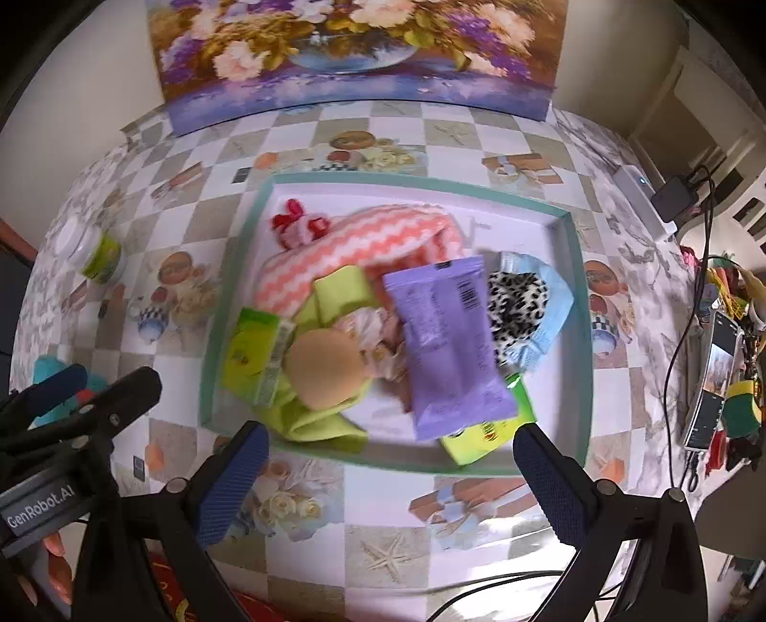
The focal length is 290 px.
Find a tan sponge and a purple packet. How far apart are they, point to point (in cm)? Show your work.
Tan sponge: pixel (323, 372), depth: about 17.5 cm
Purple packet: pixel (444, 345), depth: about 16.8 cm
Gap in the image plane: about 7.4 cm
Depth gap = 17.5 - 16.8 = 0.7 cm
Total distance = sqrt(gap in the image plane^2 + depth gap^2) = sqrt(7.4^2 + 0.7^2) = 7.4 cm
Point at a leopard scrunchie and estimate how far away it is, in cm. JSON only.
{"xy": [518, 301], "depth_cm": 17.4}
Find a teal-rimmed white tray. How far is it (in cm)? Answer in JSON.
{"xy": [578, 306], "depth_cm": 21.5}
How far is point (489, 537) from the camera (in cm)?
18.5
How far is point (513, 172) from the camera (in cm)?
27.4
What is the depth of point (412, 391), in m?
0.17
